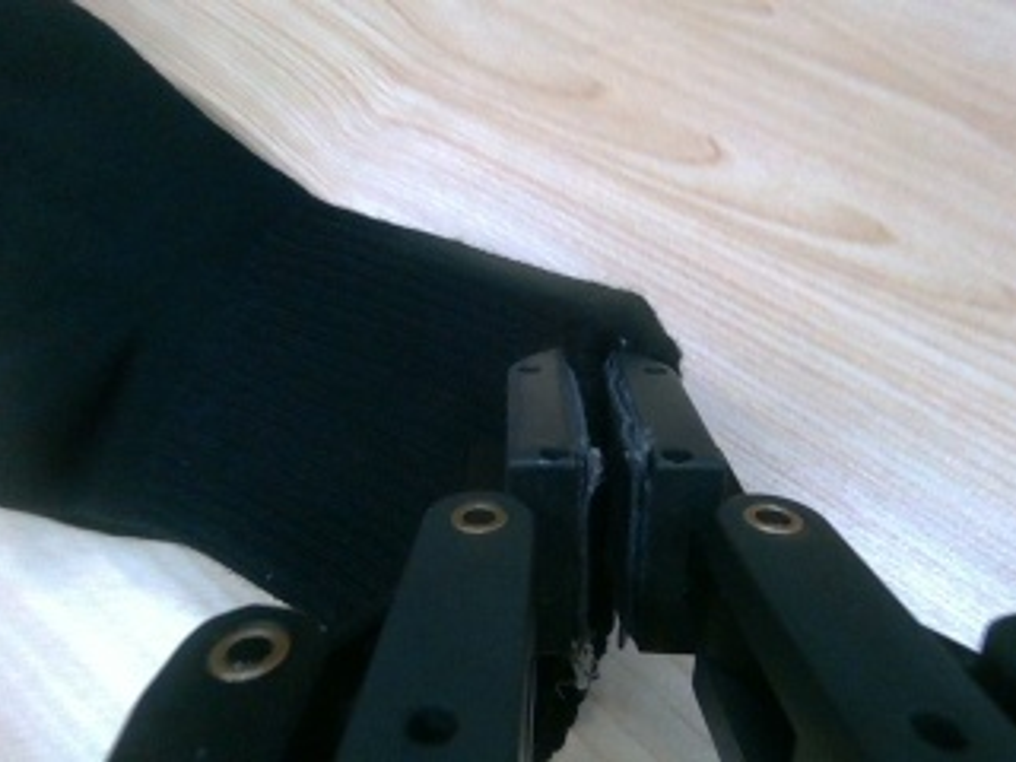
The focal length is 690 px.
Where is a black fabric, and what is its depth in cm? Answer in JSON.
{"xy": [242, 347], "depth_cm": 17.0}
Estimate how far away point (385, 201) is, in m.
0.192
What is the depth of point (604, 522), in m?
0.087
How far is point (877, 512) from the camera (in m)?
0.152
